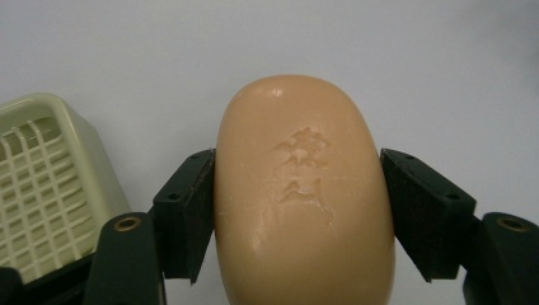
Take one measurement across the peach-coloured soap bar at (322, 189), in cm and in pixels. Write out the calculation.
Real size ≈ 5.3 cm
Opposite edges: (215, 189), (385, 189)
Apparent size = 385 - 215 = 170 px
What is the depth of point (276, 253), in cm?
7.1
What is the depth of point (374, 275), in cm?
7.5
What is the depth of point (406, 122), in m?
0.199
